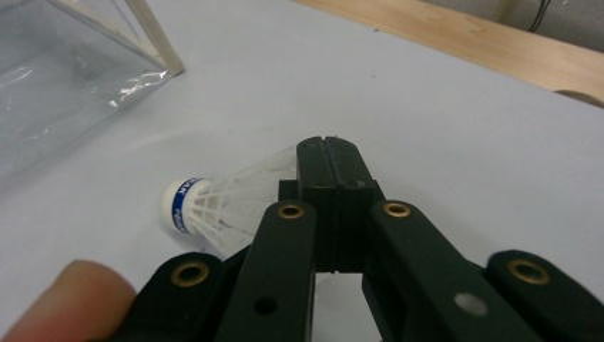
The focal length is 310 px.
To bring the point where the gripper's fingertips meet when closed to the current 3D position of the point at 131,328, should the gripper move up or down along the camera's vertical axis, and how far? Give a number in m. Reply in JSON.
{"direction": "down", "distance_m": 0.019}

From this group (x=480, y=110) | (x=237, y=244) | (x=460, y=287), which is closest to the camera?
(x=460, y=287)

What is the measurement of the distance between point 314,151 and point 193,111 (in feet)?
0.40

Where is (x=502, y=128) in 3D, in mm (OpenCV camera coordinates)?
(118, -25, 181)

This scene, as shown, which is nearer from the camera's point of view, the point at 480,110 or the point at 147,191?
the point at 147,191

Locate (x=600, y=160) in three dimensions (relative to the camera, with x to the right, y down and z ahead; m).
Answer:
(0.162, -0.006, 0.167)

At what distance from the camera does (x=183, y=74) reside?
0.713 ft

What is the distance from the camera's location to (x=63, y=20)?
0.26m

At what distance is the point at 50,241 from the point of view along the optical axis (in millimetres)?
151

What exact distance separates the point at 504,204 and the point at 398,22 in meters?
0.20

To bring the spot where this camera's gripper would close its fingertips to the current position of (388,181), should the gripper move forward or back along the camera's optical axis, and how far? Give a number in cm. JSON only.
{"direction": "forward", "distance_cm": 5.1}

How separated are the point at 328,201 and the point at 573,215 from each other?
0.14 metres

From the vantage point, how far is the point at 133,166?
175mm

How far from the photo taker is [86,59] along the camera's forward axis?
230mm

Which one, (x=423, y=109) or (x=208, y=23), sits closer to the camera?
(x=423, y=109)

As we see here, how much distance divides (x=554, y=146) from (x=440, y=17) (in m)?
0.17

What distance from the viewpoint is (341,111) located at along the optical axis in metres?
0.19

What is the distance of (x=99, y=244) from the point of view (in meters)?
0.15

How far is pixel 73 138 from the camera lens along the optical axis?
0.614ft

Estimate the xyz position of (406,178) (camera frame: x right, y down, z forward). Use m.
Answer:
(0.056, 0.004, 0.164)

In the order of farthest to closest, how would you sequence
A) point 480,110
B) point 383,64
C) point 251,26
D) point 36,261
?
point 251,26 > point 383,64 > point 480,110 > point 36,261

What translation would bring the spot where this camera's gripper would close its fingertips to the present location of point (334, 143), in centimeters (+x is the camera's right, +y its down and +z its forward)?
(0.3, -1.7, 0.1)

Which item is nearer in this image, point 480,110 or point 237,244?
point 237,244

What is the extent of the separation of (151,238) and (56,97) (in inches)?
5.42

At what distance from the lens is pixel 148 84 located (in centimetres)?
21.2

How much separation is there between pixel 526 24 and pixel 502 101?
63.36 inches

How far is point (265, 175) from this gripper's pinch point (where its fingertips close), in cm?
3.9
